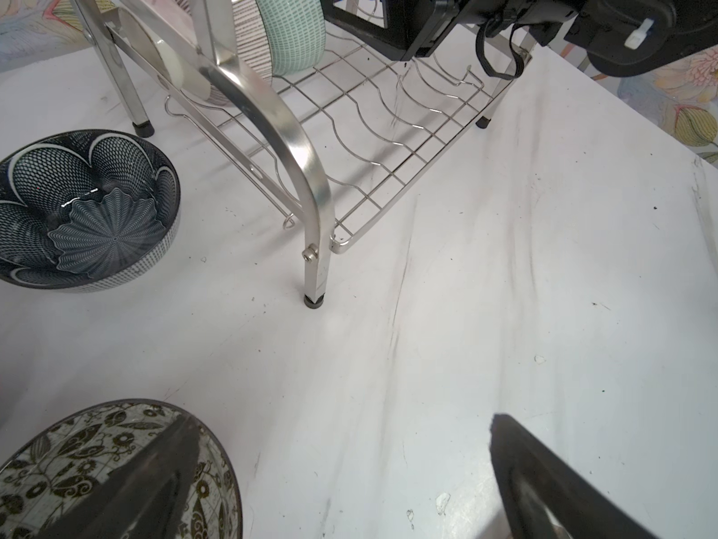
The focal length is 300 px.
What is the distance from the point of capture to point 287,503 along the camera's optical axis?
19.4 cm

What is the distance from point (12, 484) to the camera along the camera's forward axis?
13.4 cm

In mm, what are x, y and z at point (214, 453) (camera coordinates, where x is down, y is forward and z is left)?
(89, 155, 75)

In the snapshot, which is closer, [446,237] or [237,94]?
[237,94]

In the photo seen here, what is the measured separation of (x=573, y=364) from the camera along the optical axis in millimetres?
278

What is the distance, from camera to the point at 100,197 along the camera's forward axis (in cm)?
22.6

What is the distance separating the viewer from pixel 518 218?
0.34 meters

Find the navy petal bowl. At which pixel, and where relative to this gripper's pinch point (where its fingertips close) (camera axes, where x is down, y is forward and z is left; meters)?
[72, 210], offset (-0.090, 0.121, 0.210)

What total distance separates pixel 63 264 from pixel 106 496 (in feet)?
0.70

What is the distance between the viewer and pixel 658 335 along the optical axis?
310mm

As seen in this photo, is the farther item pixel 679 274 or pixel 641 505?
pixel 679 274

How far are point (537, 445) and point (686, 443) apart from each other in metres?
0.31

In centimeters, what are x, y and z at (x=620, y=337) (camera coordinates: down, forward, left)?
(6.0, 30.0, -24.7)

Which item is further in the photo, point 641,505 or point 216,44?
point 641,505

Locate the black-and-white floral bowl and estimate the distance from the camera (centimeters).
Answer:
[58, 461], 14.9 centimeters

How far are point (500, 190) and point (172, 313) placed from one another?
0.34 meters

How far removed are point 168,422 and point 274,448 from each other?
0.237 ft

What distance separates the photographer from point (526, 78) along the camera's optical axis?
455mm

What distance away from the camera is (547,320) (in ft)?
0.95
